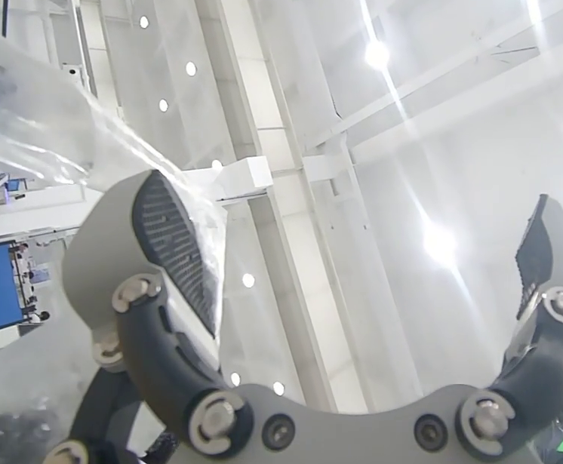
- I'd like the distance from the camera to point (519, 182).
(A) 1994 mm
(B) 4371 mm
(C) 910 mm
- (B) 4371 mm
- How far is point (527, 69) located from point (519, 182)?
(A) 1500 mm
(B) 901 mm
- (A) 1500 mm
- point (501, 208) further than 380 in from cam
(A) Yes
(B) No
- (B) No
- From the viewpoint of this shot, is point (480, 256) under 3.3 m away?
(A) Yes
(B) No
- (B) No
